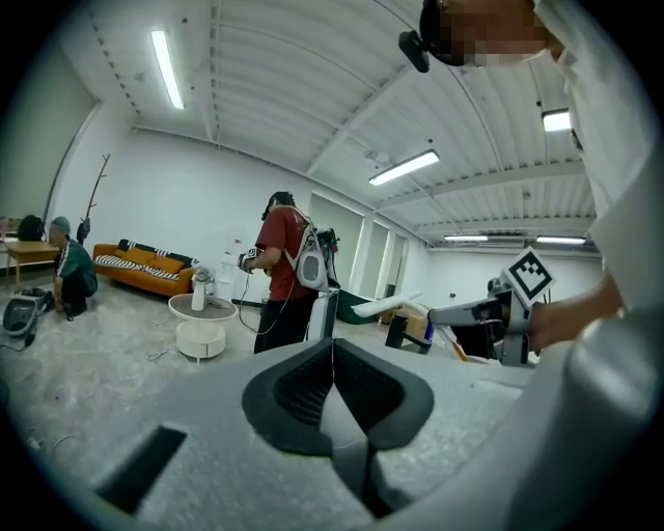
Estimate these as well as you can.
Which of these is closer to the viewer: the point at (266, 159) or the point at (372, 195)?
point at (266, 159)
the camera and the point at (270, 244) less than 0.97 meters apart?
yes
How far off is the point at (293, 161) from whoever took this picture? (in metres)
2.69
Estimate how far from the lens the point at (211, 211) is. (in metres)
2.27
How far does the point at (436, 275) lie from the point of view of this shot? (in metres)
5.08
